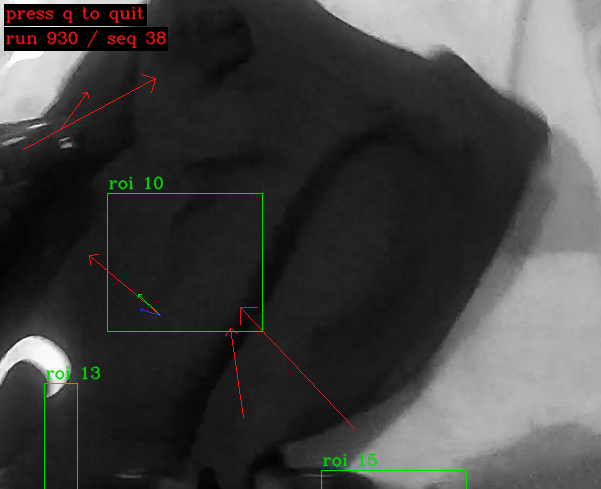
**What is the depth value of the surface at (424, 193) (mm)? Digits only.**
139

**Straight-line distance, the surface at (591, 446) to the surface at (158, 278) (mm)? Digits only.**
127

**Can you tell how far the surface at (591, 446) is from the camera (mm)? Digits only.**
123

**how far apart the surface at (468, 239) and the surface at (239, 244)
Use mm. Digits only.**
61

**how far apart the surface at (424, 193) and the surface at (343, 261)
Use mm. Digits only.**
26

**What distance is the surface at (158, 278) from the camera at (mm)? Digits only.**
170

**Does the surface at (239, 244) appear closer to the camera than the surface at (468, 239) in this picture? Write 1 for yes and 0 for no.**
0

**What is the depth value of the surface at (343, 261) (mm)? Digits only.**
143

